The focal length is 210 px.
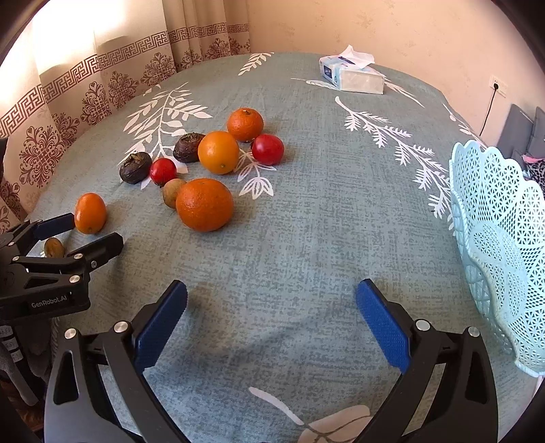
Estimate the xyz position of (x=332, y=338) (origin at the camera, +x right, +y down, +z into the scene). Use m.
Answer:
(0.033, 0.060, 0.095)

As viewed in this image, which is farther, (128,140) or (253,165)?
(128,140)

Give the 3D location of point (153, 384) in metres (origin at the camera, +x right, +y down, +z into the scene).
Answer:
(-0.068, 0.093, 0.080)

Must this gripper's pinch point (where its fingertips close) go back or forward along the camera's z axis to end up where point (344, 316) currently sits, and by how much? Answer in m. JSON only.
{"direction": "back", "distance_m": 0.027}

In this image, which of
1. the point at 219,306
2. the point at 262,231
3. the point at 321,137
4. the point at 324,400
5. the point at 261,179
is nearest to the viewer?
the point at 324,400

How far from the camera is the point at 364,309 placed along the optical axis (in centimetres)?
9.4

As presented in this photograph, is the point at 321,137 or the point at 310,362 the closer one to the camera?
the point at 310,362

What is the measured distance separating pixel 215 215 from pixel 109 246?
0.294 feet

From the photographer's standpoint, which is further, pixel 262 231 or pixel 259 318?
pixel 262 231

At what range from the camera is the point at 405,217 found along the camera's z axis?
14.0 centimetres

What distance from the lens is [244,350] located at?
95mm

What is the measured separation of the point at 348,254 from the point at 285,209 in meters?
0.056

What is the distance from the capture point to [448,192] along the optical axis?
0.154m

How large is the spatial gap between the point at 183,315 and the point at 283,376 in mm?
66

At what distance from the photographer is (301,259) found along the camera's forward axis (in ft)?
0.414

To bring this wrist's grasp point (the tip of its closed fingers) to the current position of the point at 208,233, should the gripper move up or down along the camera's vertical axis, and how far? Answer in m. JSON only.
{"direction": "up", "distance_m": 0.029}

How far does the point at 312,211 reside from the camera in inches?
5.89

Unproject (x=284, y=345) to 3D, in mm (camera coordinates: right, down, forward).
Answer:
(7, 63, 95)

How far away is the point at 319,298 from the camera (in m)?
0.110

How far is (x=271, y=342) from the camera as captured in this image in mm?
96

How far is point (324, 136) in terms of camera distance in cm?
20.9

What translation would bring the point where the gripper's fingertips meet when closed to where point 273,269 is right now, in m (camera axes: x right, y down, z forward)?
(0.001, -0.009, -0.006)

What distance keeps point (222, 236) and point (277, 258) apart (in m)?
0.041

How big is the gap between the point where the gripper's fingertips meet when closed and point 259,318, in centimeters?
2.9

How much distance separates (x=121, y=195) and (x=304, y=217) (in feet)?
0.609

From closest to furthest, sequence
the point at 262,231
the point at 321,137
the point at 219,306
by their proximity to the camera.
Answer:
the point at 219,306 → the point at 262,231 → the point at 321,137

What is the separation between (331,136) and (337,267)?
0.501ft
